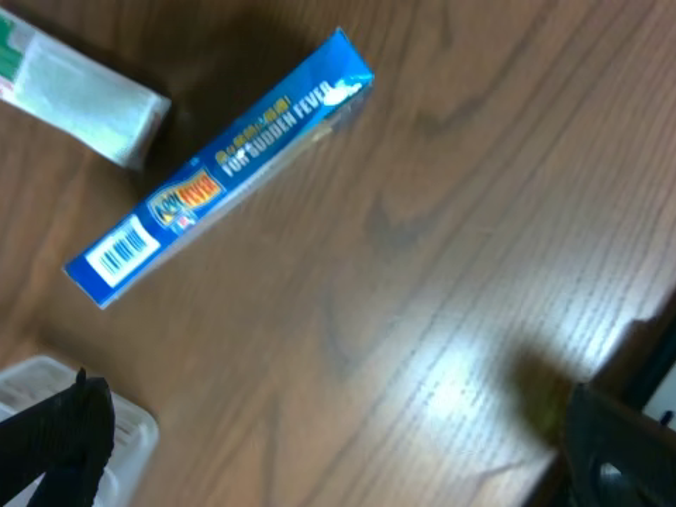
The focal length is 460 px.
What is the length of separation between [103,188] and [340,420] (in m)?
0.23

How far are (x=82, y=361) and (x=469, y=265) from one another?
0.29 meters

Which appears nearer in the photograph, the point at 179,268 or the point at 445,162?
the point at 445,162

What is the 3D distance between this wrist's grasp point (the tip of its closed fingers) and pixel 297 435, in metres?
0.26

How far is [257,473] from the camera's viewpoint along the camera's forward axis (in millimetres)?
339

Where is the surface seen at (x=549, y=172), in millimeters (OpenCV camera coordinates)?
(133, -51, 286)

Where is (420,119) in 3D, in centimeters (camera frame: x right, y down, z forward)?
(5.2, -8.5, 28.8)

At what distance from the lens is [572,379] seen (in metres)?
0.30

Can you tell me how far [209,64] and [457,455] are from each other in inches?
12.40

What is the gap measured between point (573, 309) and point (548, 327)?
20 millimetres

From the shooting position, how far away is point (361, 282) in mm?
309

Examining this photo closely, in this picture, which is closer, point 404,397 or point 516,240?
point 516,240

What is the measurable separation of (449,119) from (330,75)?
122mm

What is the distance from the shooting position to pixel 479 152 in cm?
28.8

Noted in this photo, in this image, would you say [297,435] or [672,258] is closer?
[672,258]

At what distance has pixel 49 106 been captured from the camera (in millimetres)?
279

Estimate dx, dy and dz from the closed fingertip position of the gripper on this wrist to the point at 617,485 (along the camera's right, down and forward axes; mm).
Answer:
(49, 6, -16)

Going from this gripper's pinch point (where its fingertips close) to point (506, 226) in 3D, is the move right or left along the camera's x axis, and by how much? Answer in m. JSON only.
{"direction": "right", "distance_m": 0.109}

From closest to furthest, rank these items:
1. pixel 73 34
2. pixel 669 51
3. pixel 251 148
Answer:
pixel 251 148
pixel 669 51
pixel 73 34

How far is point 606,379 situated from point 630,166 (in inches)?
5.49

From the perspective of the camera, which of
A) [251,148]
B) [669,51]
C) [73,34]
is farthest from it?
[73,34]

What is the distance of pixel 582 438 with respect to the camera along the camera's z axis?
0.09 metres

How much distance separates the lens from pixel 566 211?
0.29m

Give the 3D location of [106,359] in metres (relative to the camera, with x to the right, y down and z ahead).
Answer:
(-0.171, 0.078, 0.336)

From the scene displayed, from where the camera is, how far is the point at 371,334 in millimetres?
314

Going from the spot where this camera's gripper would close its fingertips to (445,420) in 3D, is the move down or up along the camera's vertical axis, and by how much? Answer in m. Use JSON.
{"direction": "down", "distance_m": 0.082}

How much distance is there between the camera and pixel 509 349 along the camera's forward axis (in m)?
0.31
